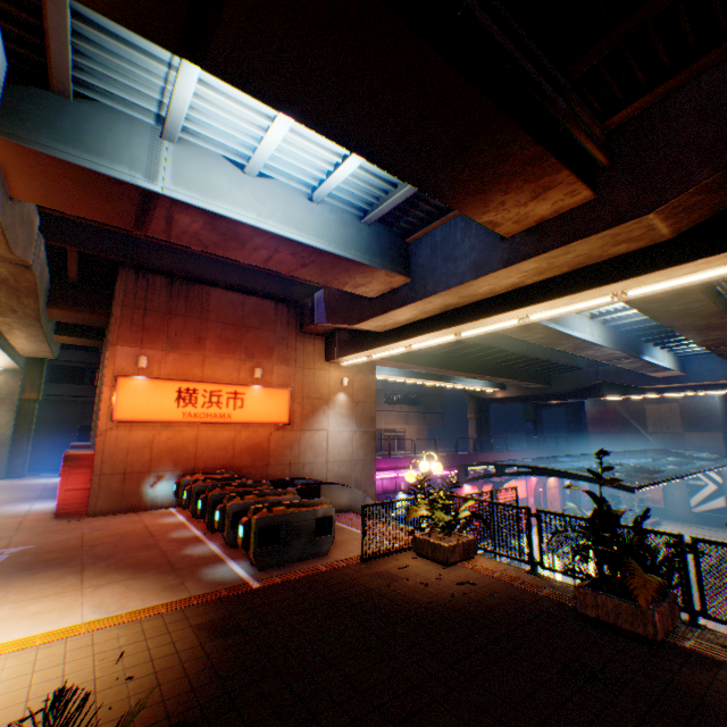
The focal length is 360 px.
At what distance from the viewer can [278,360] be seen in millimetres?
16891

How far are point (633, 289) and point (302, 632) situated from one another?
9.77 meters

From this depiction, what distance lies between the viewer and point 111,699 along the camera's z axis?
12.8 feet

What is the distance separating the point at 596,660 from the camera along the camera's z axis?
181 inches

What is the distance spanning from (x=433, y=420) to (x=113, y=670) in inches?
2220

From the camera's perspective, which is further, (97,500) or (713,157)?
(97,500)

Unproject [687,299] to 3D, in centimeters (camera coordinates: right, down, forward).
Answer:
(1197, -237, 1341)

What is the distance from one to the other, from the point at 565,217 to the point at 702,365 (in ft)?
106

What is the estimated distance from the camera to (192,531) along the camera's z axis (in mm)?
10312

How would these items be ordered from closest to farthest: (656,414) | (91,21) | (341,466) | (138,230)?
1. (91,21)
2. (138,230)
3. (341,466)
4. (656,414)

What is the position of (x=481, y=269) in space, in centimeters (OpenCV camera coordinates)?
(310, -247, 957)

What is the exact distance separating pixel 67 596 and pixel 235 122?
9.45m

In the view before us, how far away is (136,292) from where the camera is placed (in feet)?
45.2

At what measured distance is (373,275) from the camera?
11.5 m

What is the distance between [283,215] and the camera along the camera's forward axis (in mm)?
9242

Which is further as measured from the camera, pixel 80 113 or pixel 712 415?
pixel 712 415

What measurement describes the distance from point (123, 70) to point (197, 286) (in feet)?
30.0

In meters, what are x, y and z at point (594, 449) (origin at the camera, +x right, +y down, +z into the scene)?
(28.32, 10.51, 44.53)

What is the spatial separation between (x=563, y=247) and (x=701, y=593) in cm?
657

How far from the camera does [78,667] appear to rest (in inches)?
174

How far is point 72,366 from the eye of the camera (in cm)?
3180

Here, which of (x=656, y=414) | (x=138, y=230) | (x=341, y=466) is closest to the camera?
(x=138, y=230)

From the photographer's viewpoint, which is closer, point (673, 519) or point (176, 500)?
point (176, 500)
